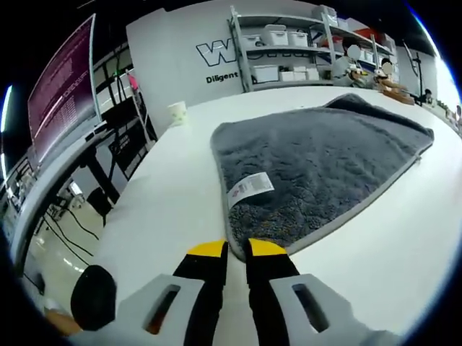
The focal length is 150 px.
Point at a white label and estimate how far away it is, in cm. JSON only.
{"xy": [250, 186], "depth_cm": 17.3}
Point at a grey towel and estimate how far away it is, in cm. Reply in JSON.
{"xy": [317, 155], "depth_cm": 19.4}
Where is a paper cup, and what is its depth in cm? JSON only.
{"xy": [176, 113], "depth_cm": 50.6}
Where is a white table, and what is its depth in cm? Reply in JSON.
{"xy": [173, 194], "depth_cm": 20.4}
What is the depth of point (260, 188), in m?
0.17
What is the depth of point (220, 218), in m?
0.16
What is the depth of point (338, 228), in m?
0.11
